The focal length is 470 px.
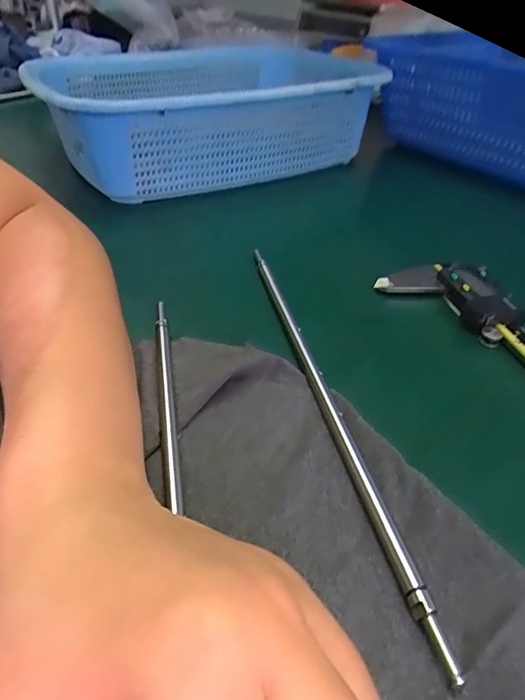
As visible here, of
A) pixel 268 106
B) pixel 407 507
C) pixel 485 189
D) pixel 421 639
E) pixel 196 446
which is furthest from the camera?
pixel 485 189

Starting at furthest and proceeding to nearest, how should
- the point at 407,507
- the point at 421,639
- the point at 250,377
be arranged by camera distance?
the point at 250,377 > the point at 407,507 > the point at 421,639

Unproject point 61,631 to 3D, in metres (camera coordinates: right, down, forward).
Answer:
(-0.045, 0.063, 0.106)

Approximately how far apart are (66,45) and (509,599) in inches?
38.62

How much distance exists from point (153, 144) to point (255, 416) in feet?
0.870

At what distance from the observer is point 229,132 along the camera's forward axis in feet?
1.299

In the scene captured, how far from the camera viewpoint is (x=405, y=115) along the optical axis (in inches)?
18.68

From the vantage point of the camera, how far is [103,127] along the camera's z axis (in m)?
0.361

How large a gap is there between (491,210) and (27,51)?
691mm

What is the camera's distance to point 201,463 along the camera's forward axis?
0.207 metres

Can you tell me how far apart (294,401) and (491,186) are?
357mm

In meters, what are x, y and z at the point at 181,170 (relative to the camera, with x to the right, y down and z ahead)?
(-0.070, -0.155, 0.407)

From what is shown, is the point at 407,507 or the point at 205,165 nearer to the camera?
the point at 407,507

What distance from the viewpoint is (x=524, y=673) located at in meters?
0.142

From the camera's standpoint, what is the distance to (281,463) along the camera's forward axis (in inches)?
8.22

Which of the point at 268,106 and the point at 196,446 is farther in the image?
the point at 268,106

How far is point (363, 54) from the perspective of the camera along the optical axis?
1.572 ft

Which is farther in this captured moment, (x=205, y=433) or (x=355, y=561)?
(x=205, y=433)

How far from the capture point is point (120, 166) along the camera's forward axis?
0.390 metres

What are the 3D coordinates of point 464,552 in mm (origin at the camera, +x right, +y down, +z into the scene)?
(71, 72, 166)

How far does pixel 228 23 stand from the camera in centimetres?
90.4

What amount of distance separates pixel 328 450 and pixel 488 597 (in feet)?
0.262

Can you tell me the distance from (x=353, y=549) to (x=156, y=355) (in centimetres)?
14.0
